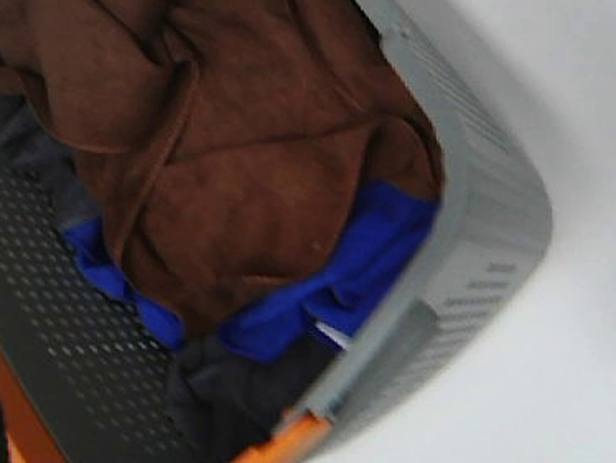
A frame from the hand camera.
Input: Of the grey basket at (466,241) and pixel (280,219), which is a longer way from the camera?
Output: pixel (280,219)
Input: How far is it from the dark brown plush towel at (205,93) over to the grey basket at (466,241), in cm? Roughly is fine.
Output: 24
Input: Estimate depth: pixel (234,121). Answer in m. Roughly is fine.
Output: 0.48
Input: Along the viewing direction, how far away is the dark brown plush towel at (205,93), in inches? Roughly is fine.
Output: 19
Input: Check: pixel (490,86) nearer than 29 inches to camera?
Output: Yes.
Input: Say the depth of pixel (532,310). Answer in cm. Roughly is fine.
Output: 46
